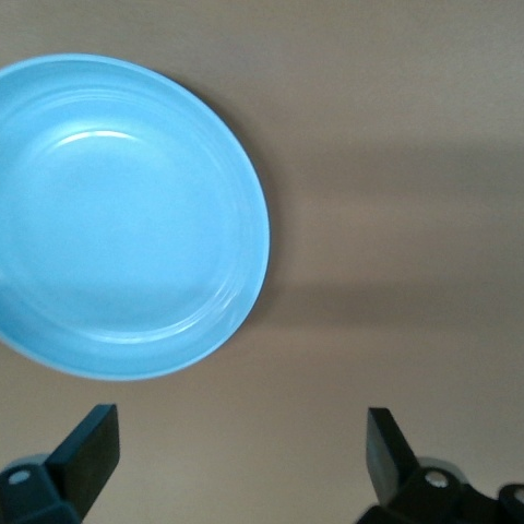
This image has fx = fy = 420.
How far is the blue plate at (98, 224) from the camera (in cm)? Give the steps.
Actual size ≈ 19.8 cm
Opposite edges: (97, 56), (97, 378)
Size in the image = 378 − 56 = 322 px
Distance = focal length × actual size ÷ size in the image = 420 × 19.8 ÷ 322 = 25.8 cm
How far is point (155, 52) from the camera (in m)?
0.237
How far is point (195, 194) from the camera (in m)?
0.258
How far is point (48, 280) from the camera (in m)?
0.273
